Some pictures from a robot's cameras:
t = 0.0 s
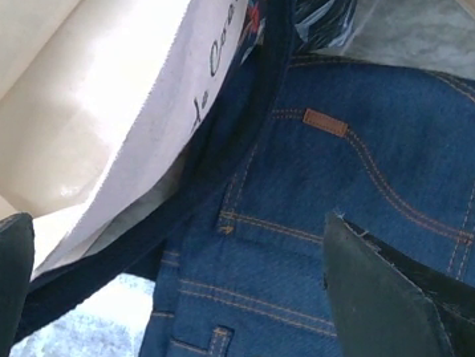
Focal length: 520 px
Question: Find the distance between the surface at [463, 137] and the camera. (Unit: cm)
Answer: 33.8 cm.

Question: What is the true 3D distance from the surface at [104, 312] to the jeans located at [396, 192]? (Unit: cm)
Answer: 22.4 cm.

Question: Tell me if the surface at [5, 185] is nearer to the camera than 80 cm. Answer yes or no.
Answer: Yes.

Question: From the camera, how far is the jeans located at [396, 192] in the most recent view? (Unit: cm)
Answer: 34.3 cm.

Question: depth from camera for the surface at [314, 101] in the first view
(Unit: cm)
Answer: 34.7 cm.

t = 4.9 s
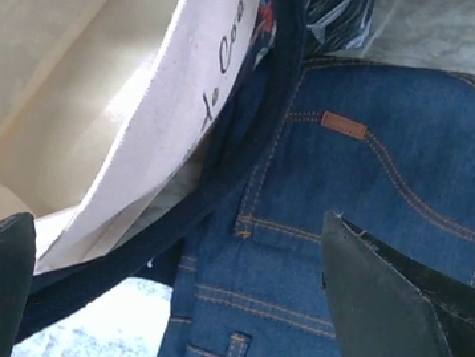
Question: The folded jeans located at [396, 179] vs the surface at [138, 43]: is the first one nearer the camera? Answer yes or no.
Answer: Yes.

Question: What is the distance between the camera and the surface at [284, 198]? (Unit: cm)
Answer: 34.2 cm.

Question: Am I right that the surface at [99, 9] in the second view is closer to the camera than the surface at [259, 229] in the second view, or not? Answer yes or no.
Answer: No.

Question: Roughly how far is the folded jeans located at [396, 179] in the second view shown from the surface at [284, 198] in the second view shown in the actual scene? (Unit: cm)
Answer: 7.0 cm.

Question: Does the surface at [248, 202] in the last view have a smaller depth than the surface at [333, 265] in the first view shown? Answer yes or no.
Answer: No.

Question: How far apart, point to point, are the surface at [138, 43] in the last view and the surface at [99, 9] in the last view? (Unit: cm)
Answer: 4.5 cm.

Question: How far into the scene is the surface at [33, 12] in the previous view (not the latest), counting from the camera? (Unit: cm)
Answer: 37.4 cm.

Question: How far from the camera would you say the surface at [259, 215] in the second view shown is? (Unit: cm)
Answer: 34.3 cm.

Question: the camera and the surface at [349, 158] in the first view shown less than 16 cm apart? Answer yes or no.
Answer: No.

